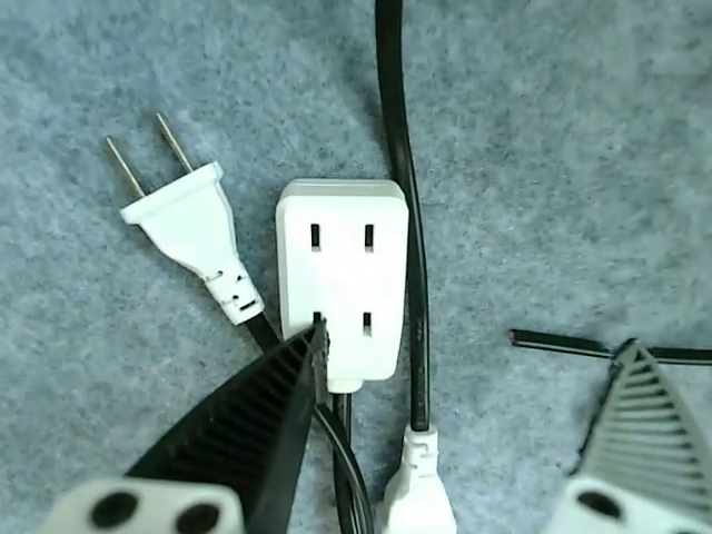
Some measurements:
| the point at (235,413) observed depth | 9.5cm |
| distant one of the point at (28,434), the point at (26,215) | the point at (28,434) |
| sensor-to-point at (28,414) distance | 13.9cm |
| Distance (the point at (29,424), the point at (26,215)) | 6.2cm |
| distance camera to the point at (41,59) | 10.6cm |
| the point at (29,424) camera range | 14.1cm |
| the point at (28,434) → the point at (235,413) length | 8.6cm |
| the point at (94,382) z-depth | 13.6cm |
